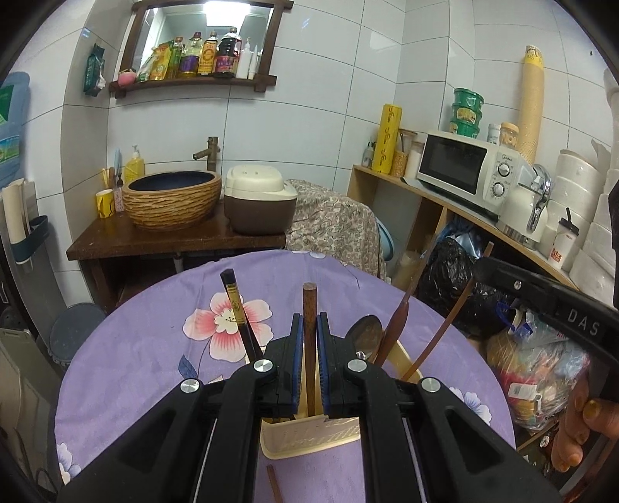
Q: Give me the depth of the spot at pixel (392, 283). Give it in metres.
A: 1.169 metres.
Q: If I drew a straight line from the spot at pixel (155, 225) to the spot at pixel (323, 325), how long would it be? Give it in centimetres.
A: 71.7 centimetres.
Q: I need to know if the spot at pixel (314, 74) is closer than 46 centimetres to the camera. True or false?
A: False.
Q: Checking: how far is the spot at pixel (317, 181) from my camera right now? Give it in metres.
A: 1.197 metres.
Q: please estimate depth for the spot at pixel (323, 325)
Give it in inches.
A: 4.3 inches.
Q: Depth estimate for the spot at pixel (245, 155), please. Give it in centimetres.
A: 99.2 centimetres.
